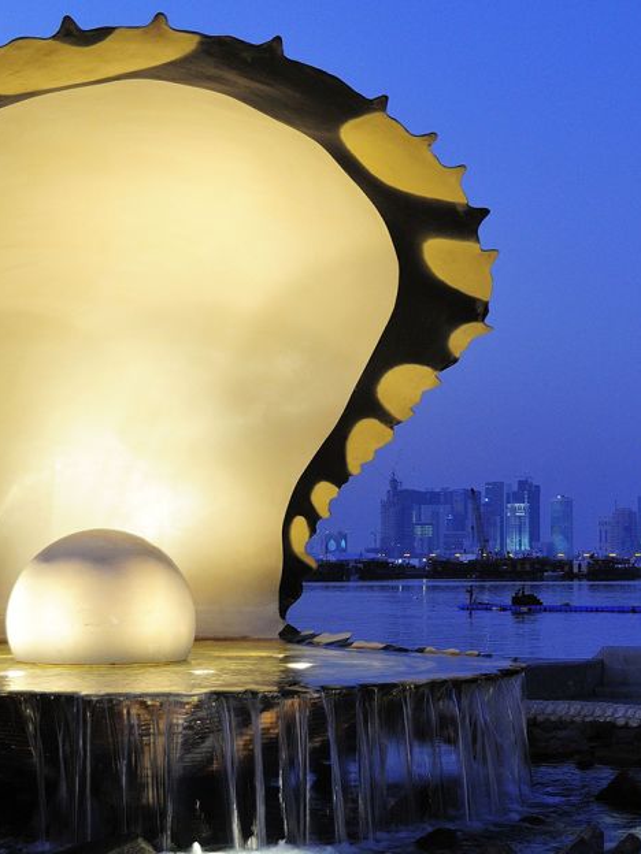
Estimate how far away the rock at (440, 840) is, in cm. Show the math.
Edges: (415, 842), (461, 841)
Actual size ≈ 27.1 cm
Size in pixels = √((461 - 415)² + (842 - 841)²) = 46 px
Focal length ≈ 1470 px
Distance = focal length × actual size / size in pixels = 1470 × 27.1 / 46 = 866.0 cm
